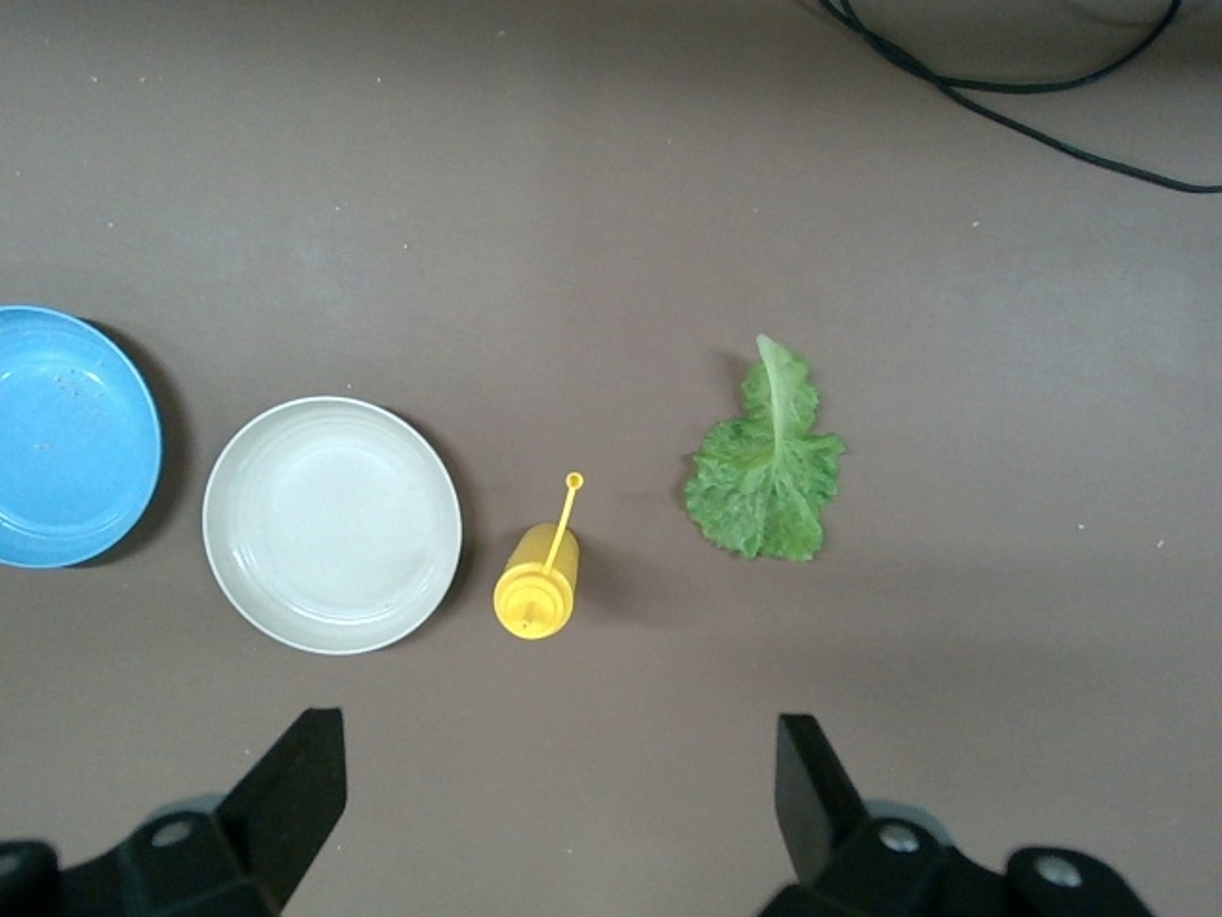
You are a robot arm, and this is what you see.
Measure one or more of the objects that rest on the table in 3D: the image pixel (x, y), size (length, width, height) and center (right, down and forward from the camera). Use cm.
1. yellow toy cup: [533, 597]; [9.0, 4.5, 15.4]; [-4.4, 5.3, 50.4] cm
2. green lettuce leaf: [760, 486]; [15.2, 10.9, 3.9]; [12.5, 0.2, 55.5] cm
3. white plate: [331, 524]; [19.4, 19.0, 2.2]; [-21.4, 5.2, 57.4] cm

